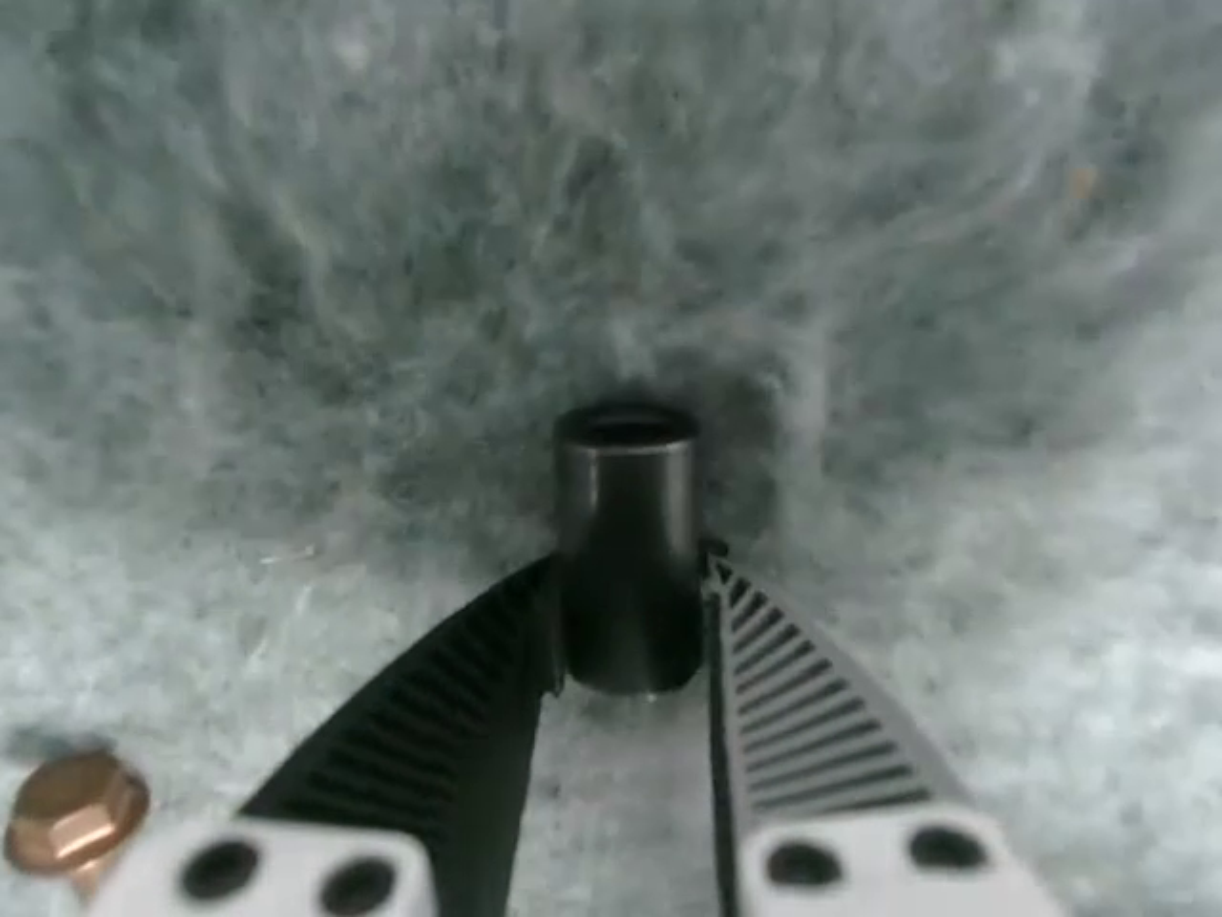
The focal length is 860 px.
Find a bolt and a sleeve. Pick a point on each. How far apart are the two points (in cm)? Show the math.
Bolt: at (75, 812), depth ~ 13.5 cm
Sleeve: at (627, 543), depth ~ 10.5 cm
Gap in the image plane ~ 9.8 cm
Depth gap = 13.5 - 10.5 = 3.0 cm
Distance = sqrt(gap in the image plane**2 + depth gap**2) = sqrt(9.8**2 + 3.0**2) = 10.2 cm
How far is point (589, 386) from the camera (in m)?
0.114
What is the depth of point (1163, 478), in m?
0.113
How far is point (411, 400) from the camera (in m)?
0.117
